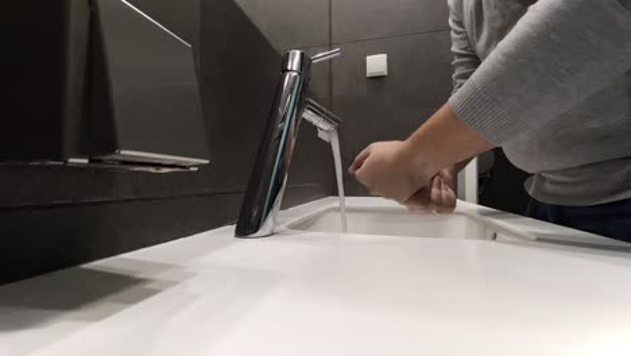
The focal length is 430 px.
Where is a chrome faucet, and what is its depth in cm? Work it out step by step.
Location: (282, 143)
Edges: (250, 236), (317, 54)
Size in pixels = √((317 − 250)² + (236 − 54)²) = 194 px
True size ≈ 28.0 cm
Distance from the camera = focal length × true size / size in pixels = 430 × 28.0 / 194 = 62.1 cm
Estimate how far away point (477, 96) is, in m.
0.517
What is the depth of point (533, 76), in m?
0.488
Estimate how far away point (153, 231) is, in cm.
55.4
